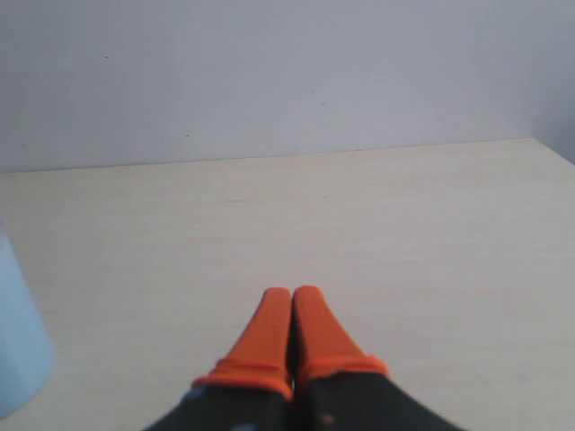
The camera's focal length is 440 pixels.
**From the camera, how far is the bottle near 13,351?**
~31.5cm

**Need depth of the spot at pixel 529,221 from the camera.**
~51.3cm

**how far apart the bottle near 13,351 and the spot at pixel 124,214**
~26.8cm

